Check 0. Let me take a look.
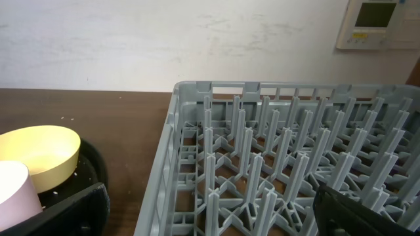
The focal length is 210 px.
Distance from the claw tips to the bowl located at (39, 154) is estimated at 374 mm.
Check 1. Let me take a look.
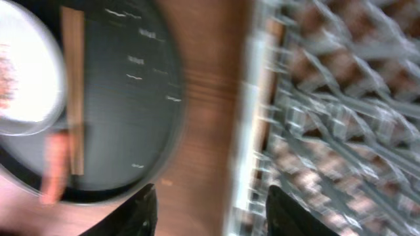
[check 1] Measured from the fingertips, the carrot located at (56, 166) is 313 mm away.
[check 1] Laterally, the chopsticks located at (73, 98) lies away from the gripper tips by 199 mm left.
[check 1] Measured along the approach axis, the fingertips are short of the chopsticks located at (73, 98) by 220 mm.
